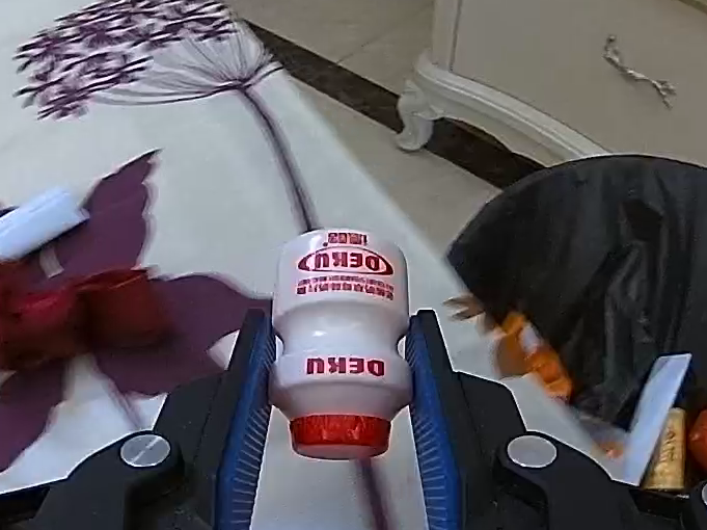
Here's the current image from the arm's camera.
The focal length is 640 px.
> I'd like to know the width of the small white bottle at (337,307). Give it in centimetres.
2.1 centimetres
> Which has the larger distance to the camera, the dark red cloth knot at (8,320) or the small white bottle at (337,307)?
the dark red cloth knot
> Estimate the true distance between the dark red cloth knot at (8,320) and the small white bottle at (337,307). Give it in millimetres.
104 millimetres
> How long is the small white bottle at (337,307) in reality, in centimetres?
4.0 centimetres
